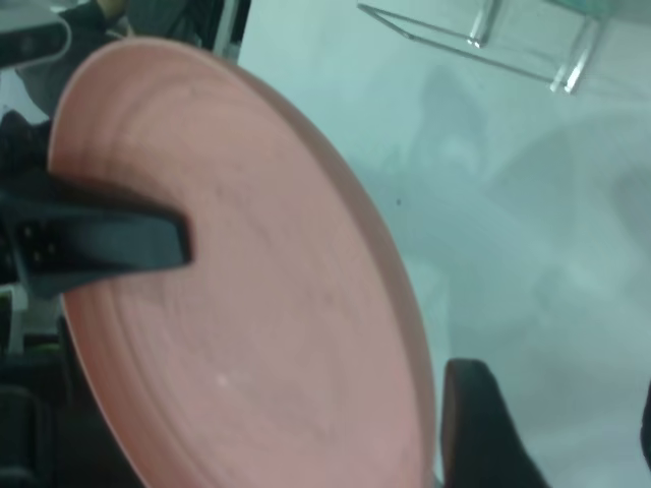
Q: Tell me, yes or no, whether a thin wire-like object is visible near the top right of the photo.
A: Yes, a shiny metal-looking one.
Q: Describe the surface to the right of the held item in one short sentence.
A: It is a smooth, white tabletop with faint shadows and reflections.
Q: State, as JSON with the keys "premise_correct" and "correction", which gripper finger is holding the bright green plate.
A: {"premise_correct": false, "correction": "The plate is pink, not bright green; a black gripper finger at the left overlaps it."}
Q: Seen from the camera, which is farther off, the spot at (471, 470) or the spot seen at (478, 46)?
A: The spot seen at (478, 46)
